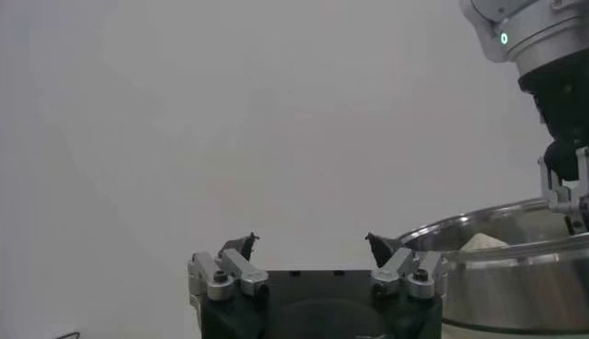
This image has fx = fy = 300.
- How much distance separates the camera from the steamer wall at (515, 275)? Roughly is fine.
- 25 centimetres
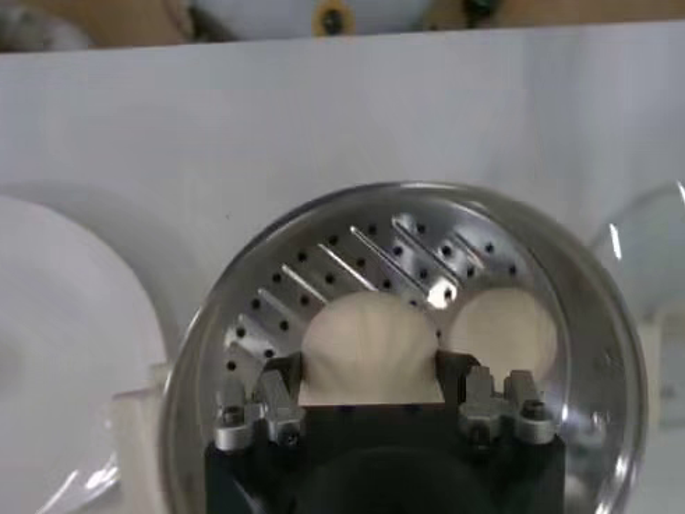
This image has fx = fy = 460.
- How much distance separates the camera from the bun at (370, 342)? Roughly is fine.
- 23 centimetres
